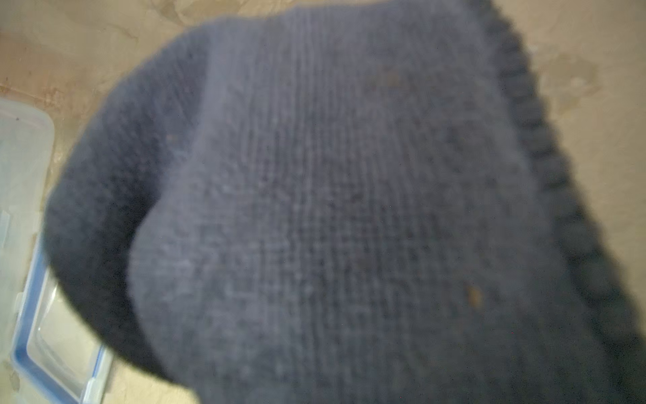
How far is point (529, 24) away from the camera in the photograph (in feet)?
0.291

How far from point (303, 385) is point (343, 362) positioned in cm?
1.0

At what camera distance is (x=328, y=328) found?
5.2 cm

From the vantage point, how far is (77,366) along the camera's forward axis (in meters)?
0.147

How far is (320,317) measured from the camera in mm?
52

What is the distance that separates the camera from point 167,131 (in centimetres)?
6.3

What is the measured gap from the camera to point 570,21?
8.5cm

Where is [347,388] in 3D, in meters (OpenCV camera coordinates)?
(0.006, 0.039, 0.050)

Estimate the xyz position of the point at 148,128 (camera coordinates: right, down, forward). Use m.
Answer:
(-0.048, -0.019, 0.063)

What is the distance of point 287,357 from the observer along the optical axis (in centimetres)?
5.2

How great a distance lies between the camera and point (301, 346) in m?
0.052

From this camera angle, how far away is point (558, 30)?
0.086 metres

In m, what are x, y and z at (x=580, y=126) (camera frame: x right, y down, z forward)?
(0.095, -0.025, 0.083)

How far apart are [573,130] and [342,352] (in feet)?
0.357
